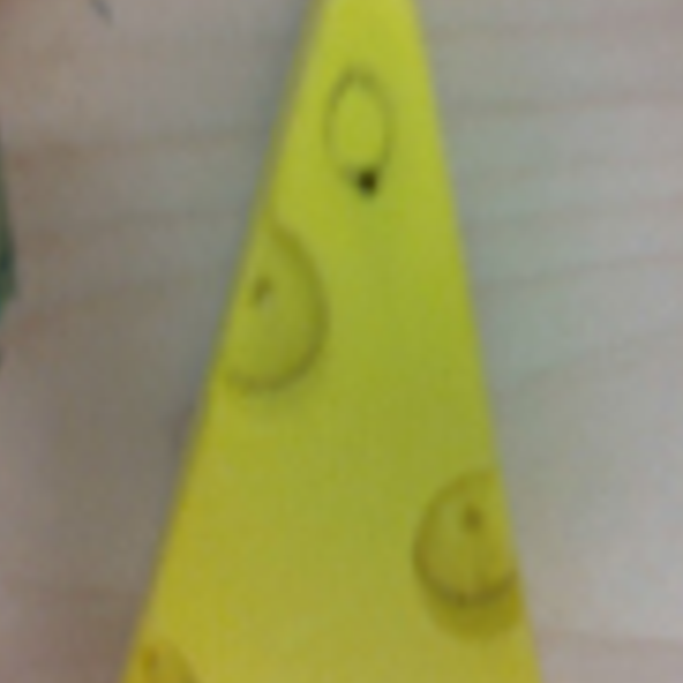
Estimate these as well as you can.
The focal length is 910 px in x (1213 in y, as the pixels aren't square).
> Check whether the distance from the camera to point (574, 544) is below 30 centimeters. True or false?
true
> distance camera point (221, 258)
11.2 centimeters
> What is the distance between the camera and point (589, 326)?
11.3 centimeters
> How far off is point (123, 303) from whoever took this picture?
11.4 centimeters
> Compute the depth of point (611, 454) in camera coordinates.
11.8 centimeters
> Along the viewing direction, how far away is point (619, 116)?
10.6 centimeters
